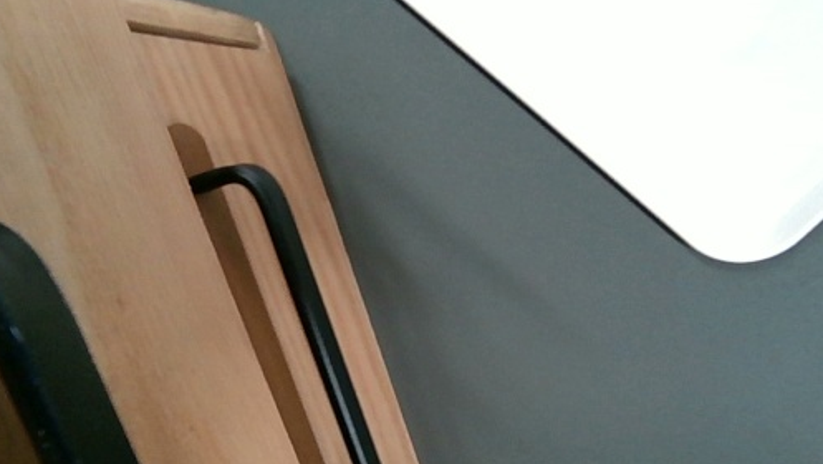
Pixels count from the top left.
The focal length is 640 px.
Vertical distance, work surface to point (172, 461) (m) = 0.21
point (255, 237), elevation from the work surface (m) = 0.10
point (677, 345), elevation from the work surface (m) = 0.00
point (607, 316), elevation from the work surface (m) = 0.00
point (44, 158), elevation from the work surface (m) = 0.21
